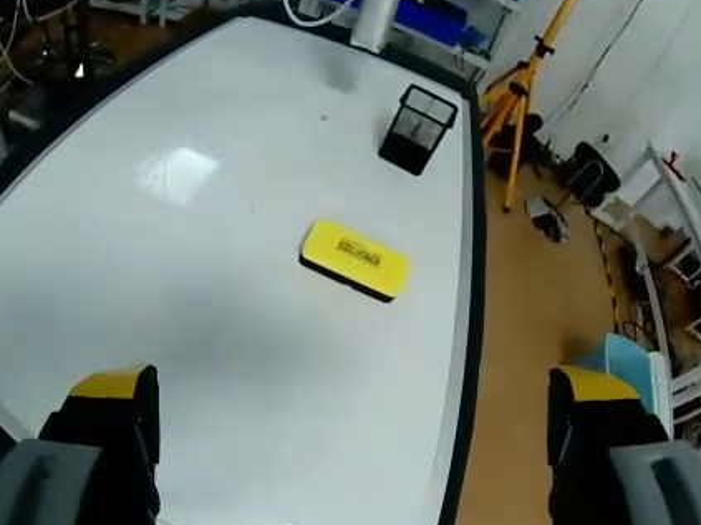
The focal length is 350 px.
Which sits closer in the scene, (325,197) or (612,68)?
(325,197)

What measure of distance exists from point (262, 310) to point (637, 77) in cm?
298.0

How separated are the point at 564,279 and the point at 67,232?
2.052m

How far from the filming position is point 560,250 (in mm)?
1809

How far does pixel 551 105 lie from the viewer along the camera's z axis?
7.059 ft

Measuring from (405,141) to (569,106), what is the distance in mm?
2478

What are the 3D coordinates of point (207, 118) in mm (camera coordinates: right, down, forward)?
(-205, -201, 438)

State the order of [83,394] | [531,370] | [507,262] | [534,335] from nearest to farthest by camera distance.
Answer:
[83,394] → [531,370] → [534,335] → [507,262]

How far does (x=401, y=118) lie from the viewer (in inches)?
17.26

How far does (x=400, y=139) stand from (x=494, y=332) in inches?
45.13

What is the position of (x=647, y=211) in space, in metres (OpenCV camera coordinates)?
(2.960, -0.403, 2.527)

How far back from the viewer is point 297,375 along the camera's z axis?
0.298 metres

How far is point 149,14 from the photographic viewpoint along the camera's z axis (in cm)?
186.3

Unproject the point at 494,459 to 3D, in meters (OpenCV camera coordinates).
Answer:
(0.517, 0.739, 1.058)

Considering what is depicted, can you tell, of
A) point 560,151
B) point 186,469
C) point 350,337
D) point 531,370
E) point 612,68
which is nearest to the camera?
point 186,469

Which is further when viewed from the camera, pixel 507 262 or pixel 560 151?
pixel 560 151

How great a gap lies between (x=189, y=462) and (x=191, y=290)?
160 mm

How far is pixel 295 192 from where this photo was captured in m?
0.410

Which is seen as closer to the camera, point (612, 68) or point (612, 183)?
point (612, 183)

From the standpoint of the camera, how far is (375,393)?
0.309 meters

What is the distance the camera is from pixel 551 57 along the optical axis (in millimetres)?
1872

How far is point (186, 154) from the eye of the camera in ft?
1.288

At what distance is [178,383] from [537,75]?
273.3 cm
